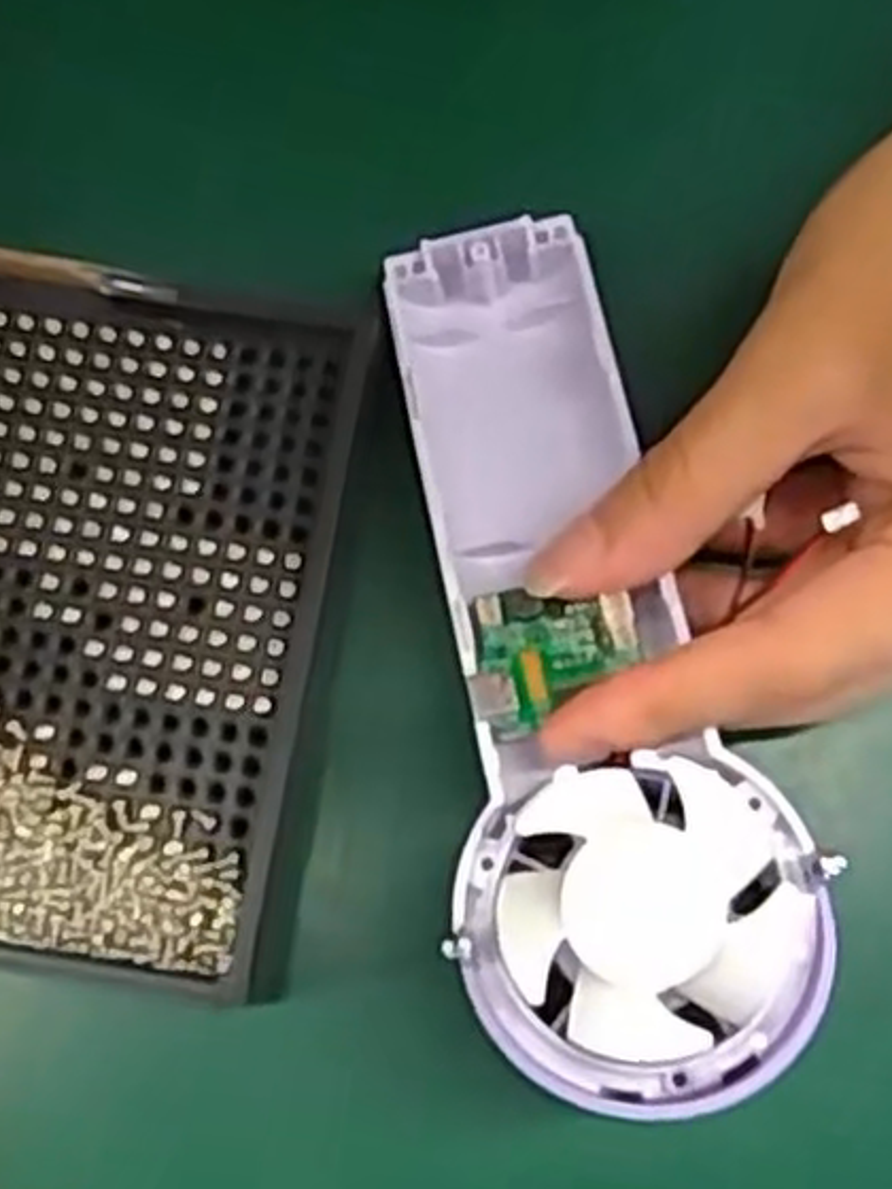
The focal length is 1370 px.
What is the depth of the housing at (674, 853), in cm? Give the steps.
Opposite edges: (383, 264), (738, 1105)
Real size ~ 17.1 cm
Size in pixels = sqrt((738 - 383)**2 + (1105 - 264)**2) = 913 px
Distance from the camera = focal length * real size / size in pixels = 1370 * 17.1 / 913 = 25.7 cm
